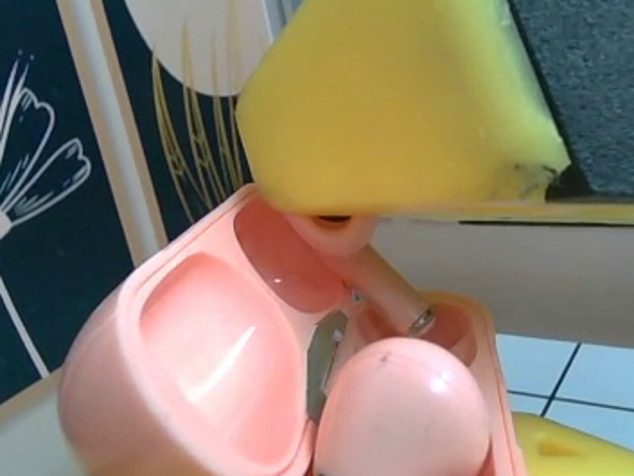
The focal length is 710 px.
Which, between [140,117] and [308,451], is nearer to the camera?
[308,451]

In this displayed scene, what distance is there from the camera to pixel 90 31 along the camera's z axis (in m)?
0.615

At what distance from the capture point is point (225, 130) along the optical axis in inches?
29.55

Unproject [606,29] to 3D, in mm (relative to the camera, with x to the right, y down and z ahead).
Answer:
(25, -18, 57)

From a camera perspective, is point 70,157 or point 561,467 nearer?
point 561,467

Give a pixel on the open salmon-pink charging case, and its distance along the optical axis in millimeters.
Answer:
(191, 372), 63 millimeters

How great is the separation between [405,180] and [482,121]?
11mm

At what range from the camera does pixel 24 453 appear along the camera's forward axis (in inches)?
23.31

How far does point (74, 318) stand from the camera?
2.039 feet

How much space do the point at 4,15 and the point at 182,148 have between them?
200 mm

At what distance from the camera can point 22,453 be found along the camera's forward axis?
59.1 centimetres

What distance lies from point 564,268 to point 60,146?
1.642 ft

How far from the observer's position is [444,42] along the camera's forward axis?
0.203ft

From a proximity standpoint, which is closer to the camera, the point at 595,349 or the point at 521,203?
the point at 521,203

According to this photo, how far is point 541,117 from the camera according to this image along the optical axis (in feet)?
0.192

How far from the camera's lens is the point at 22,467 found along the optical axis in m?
0.591

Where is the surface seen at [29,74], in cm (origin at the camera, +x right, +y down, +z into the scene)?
(-22.3, -12.9, 57.5)
